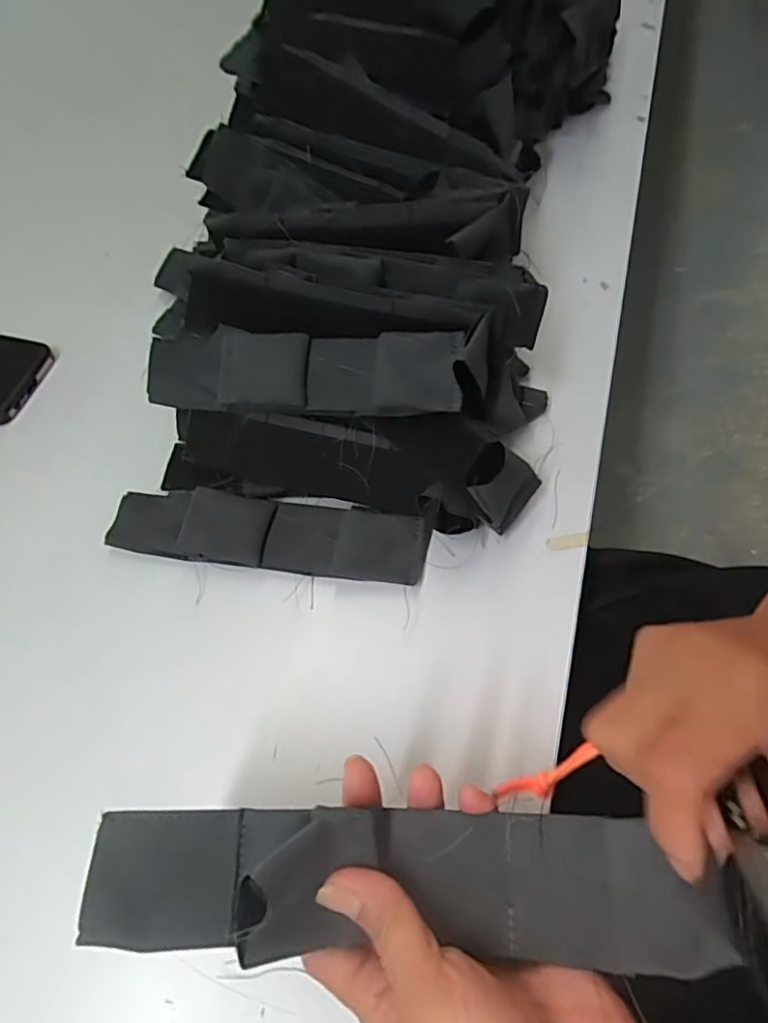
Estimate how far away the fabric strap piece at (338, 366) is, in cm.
35.7
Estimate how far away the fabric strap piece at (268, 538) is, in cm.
38.0
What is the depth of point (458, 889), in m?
0.184
